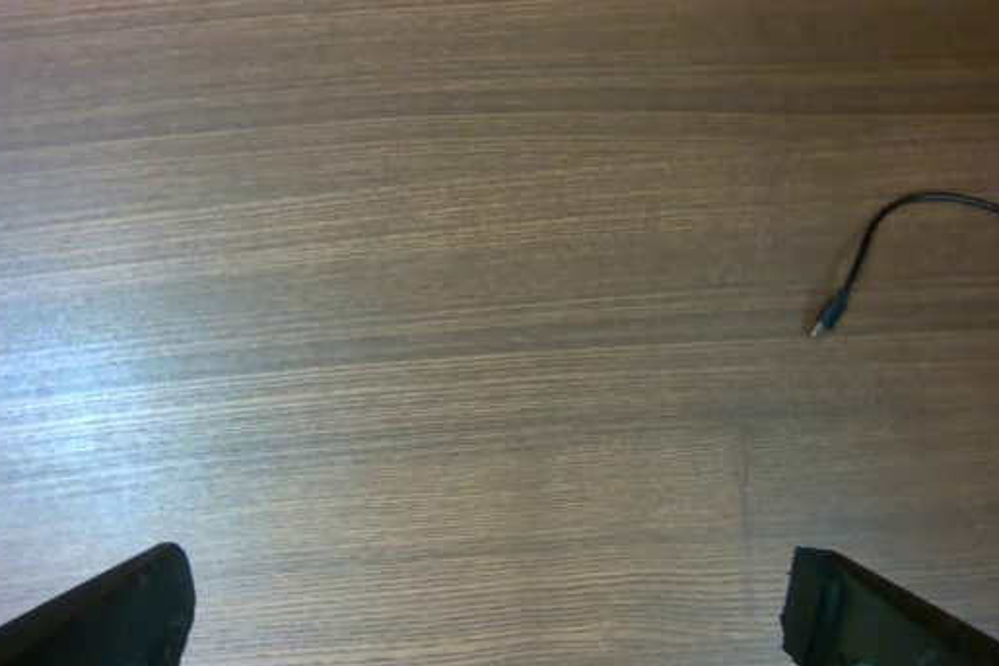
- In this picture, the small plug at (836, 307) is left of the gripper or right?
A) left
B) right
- B
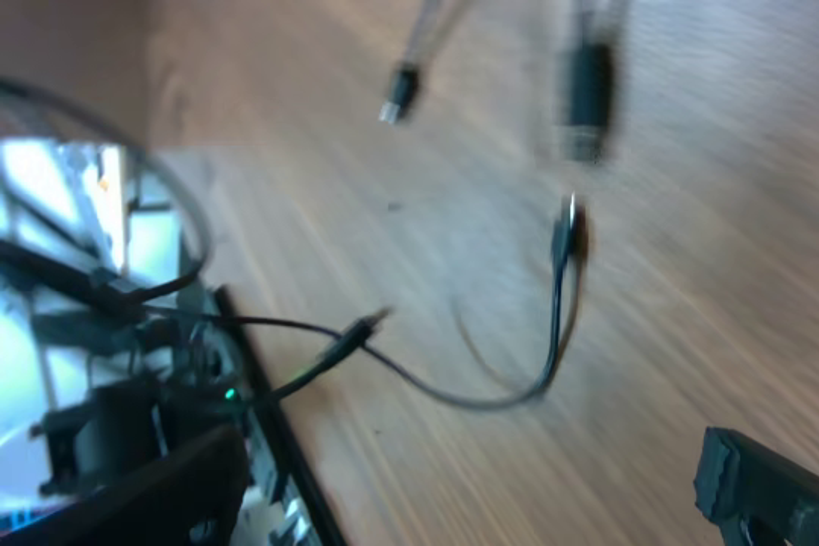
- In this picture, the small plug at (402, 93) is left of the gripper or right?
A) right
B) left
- B
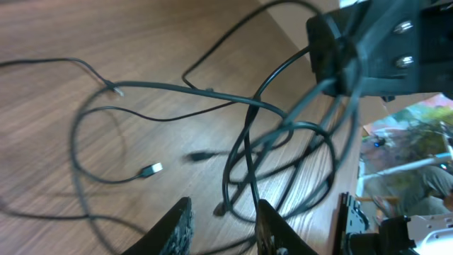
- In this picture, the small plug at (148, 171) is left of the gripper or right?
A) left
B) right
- A
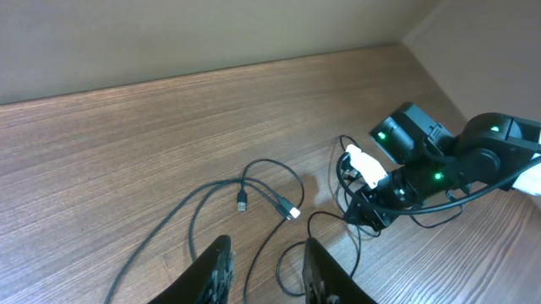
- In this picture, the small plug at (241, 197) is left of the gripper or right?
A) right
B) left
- B
